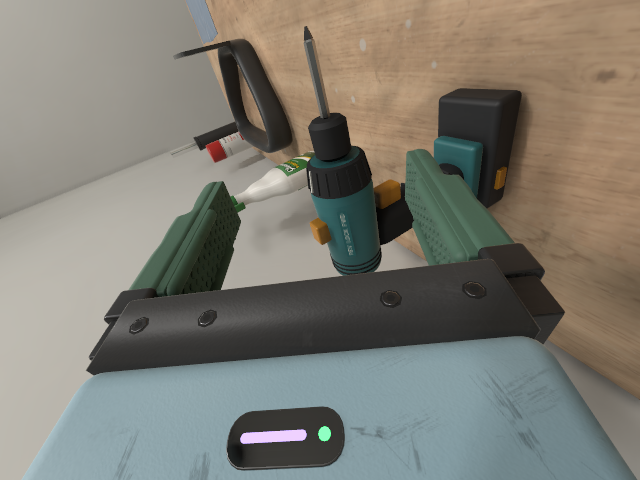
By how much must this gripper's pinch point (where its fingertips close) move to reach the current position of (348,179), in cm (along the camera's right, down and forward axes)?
(2.1, -1.3, 3.4)

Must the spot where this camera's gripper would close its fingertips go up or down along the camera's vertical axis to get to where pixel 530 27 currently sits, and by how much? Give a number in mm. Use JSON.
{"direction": "up", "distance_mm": 126}

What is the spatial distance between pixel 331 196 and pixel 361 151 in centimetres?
3.8

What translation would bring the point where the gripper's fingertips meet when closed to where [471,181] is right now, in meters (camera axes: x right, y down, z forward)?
(0.143, -0.027, 0.106)

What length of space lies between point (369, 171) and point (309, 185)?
4.5 cm

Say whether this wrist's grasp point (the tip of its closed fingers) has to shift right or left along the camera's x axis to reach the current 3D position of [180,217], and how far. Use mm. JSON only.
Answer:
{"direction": "left", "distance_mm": 60}

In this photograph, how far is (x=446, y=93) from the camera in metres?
0.282

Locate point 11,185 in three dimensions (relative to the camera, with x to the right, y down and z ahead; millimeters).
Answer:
(-1359, -240, 1219)

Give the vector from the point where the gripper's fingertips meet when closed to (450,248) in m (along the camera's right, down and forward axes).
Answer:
(0.043, 0.030, -0.065)

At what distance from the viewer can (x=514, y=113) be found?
0.228 meters

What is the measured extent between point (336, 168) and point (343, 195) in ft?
0.063

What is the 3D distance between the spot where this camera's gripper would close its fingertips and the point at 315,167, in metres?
0.045

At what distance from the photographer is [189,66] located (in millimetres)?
1340

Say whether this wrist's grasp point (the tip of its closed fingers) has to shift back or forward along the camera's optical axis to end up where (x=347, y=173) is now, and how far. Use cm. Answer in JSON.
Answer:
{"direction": "forward", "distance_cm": 3.2}

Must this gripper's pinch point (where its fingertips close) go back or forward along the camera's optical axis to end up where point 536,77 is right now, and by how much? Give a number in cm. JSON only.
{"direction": "forward", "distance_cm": 6.1}

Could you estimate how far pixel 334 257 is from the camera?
0.787ft

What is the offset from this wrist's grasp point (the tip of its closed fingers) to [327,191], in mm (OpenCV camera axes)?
(7, -6, 39)

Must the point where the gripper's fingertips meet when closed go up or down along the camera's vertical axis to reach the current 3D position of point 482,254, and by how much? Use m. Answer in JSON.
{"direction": "down", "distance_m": 0.032}

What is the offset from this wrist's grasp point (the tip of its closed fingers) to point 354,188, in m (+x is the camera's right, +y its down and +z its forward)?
(0.026, -0.008, 0.039)

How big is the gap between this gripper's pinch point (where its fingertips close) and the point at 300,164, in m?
0.443
